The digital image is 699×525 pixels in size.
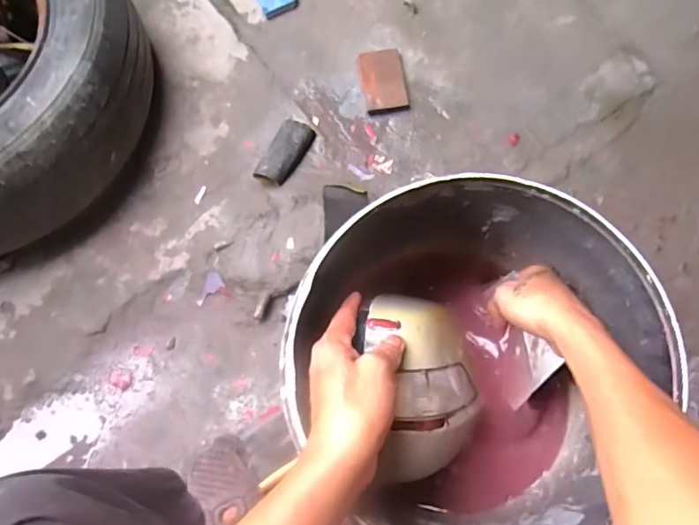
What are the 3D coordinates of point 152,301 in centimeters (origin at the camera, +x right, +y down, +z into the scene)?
(-29.9, 5.9, 78.0)

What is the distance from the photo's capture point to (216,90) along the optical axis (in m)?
0.89

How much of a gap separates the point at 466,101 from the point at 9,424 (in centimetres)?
86.7

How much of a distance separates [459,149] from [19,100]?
636mm

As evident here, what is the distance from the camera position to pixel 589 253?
0.46 meters

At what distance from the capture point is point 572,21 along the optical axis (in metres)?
0.90

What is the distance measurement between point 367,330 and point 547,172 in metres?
0.54

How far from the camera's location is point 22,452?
2.392 feet

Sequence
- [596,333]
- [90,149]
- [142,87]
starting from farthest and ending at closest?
[142,87], [90,149], [596,333]

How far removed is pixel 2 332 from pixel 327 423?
0.66 m

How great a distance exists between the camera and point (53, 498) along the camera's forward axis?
1.026 feet

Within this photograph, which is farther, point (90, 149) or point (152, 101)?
point (152, 101)

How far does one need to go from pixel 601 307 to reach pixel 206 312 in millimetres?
543

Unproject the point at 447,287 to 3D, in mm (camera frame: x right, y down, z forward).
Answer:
(109, 28, 571)

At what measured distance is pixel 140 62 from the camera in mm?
803

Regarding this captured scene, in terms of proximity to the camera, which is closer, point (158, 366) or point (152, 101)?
point (158, 366)

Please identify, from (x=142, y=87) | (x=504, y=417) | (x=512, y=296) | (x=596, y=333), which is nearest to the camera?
(x=596, y=333)

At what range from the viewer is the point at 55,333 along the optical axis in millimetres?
779

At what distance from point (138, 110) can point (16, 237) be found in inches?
10.18

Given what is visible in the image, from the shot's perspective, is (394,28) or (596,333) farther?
(394,28)

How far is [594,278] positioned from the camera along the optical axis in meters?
0.47

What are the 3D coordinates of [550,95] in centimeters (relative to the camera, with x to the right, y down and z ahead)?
(33.7, -27.9, 86.5)

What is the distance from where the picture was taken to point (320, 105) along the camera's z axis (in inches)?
34.69
